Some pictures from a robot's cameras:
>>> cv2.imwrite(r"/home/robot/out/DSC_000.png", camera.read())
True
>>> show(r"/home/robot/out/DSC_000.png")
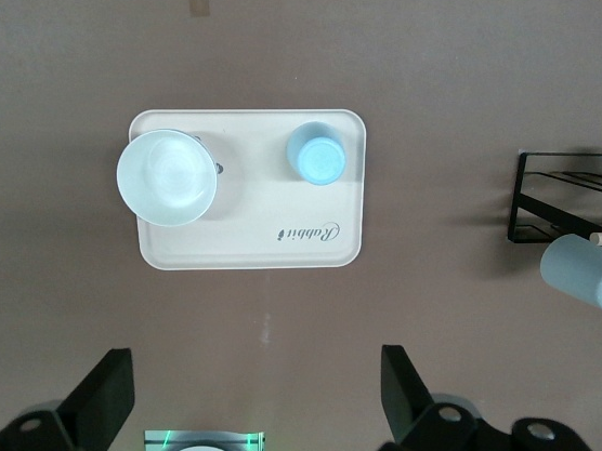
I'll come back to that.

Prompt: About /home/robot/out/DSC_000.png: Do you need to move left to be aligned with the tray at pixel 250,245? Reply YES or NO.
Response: YES

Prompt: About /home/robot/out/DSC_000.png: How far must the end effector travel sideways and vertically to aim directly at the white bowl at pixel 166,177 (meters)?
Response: 0.145 m to the left and 0.052 m up

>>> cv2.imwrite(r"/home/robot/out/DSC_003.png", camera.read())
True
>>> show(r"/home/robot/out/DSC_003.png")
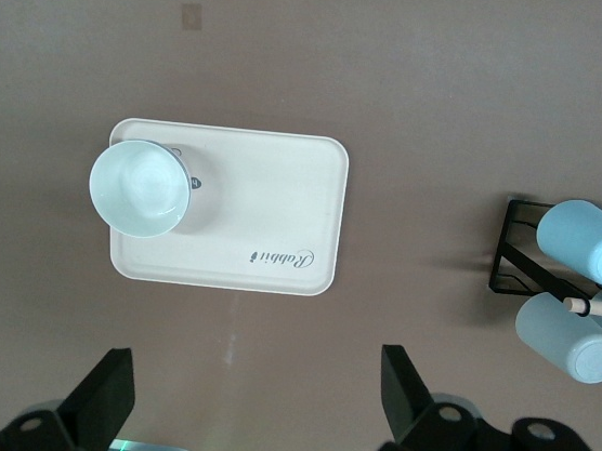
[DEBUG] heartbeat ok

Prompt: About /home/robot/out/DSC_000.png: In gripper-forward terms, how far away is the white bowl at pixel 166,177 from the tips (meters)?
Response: 0.383 m

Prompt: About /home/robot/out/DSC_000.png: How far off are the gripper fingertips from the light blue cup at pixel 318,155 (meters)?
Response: 0.329 m

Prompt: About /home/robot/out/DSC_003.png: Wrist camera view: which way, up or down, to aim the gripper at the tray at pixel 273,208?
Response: Up

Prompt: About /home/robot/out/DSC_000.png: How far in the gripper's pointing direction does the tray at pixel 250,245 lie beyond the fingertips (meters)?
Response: 0.422 m

